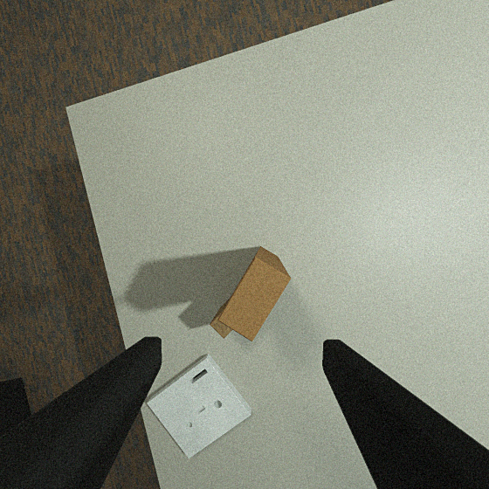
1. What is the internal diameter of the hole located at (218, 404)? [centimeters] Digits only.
1.1
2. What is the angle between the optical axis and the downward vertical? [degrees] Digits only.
6
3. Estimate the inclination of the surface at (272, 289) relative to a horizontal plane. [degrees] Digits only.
0
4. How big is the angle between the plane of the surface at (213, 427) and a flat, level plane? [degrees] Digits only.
0
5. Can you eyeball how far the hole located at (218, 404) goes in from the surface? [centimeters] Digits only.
0.9
